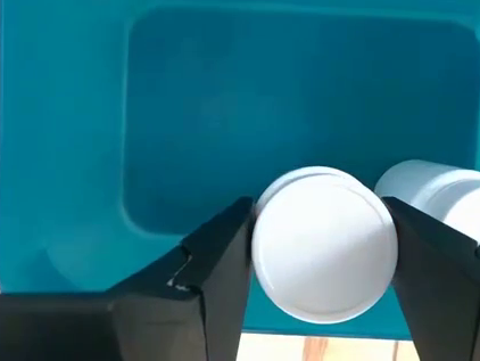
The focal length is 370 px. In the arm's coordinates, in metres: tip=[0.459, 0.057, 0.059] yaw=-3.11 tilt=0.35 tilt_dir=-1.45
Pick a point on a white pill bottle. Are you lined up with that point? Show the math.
White pill bottle: pixel (324, 245)
Where the gripper would land: (326, 216)
Offset right in the picture ≈ -0.002 m
Offset up in the picture ≈ -0.003 m
Picture right, in the arm's axes = (cos(yaw), sin(yaw)) = (cos(-3.11), sin(-3.11)) = (-1.000, -0.032)
Picture up, in the arm's axes = (-sin(yaw), cos(yaw)) = (0.032, -1.000)
Move = offset right × picture right + offset up × picture up = -0.002 × (-1.000, -0.032) + (-0.003) × (0.032, -1.000) = (0.002, 0.003) m
Target = tip + move = (0.459, 0.057) + (0.002, 0.003) = (0.461, 0.060) m
Distance to move = √(0.002² + 0.003²) = 0.004 m
Lined up (within 0.02 m)? 0.004 < 0.02, so yes
